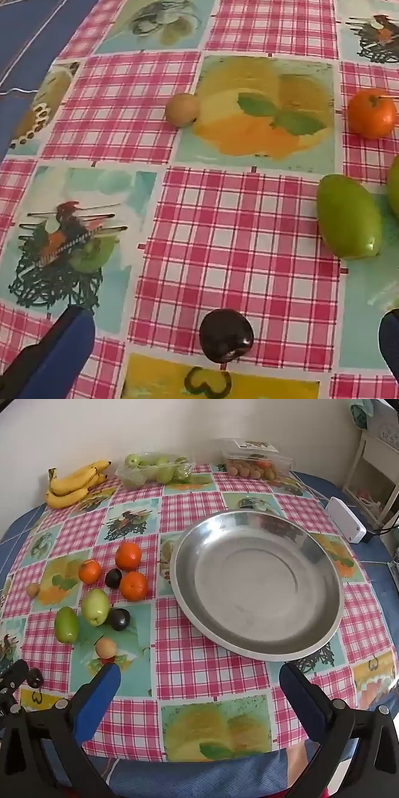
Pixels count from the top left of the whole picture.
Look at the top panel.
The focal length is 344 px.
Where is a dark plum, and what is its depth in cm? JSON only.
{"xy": [227, 336], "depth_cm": 16.9}
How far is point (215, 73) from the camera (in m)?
0.28
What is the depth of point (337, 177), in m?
0.20
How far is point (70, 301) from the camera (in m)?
0.20
